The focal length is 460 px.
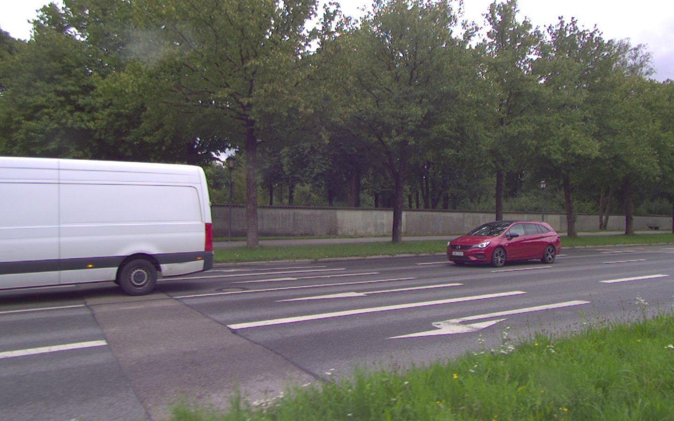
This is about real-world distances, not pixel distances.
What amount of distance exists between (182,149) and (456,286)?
67.1 ft

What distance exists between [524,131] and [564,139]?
1.93m

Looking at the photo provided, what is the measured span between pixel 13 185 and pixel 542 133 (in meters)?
26.2

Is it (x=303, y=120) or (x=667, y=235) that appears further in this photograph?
(x=667, y=235)

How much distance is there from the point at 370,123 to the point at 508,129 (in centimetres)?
749

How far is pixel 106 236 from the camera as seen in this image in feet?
28.3

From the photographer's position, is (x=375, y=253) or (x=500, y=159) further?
(x=500, y=159)

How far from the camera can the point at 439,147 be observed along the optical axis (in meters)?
29.5

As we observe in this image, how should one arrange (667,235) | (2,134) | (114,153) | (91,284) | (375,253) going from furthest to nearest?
(667,235)
(114,153)
(2,134)
(375,253)
(91,284)

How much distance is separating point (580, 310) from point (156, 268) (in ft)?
25.0

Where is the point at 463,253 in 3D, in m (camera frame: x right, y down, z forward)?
(4.21, 1.39, 15.66)

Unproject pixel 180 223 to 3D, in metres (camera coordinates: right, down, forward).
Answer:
(-3.24, 0.26, 9.41)

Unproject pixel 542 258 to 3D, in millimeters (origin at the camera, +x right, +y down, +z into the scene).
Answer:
(7339, 1656, 16990)

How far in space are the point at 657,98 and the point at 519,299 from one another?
32.8 m

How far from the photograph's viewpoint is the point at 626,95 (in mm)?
34653

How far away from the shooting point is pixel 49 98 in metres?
20.7

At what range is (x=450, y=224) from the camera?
136 ft

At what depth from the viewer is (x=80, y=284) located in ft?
27.5

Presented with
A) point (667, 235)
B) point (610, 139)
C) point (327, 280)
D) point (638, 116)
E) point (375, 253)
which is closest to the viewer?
point (327, 280)

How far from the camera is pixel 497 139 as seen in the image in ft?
82.0

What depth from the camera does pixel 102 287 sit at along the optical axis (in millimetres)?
9221

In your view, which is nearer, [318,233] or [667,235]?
[318,233]

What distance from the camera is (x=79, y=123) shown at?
20.4 metres
